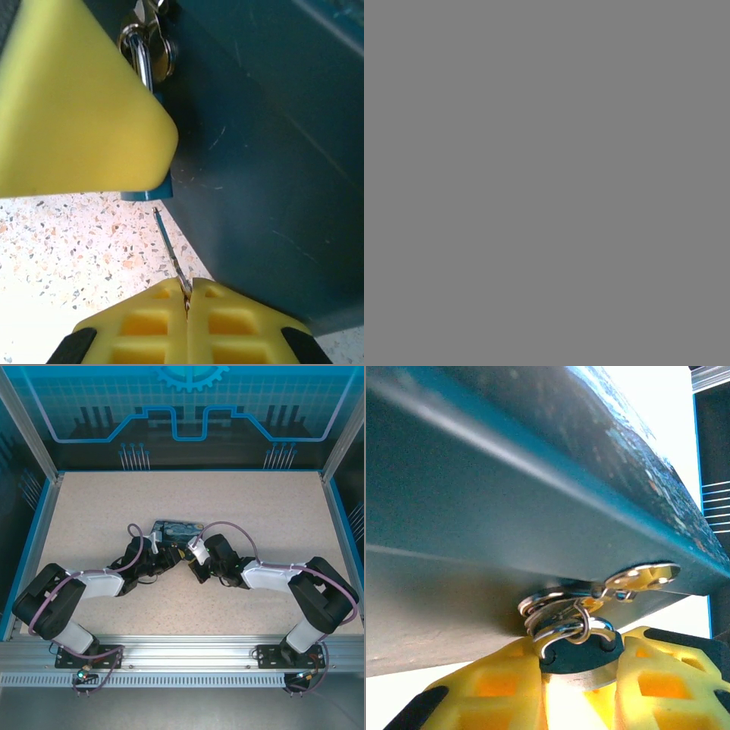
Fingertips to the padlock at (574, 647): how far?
0.5 in

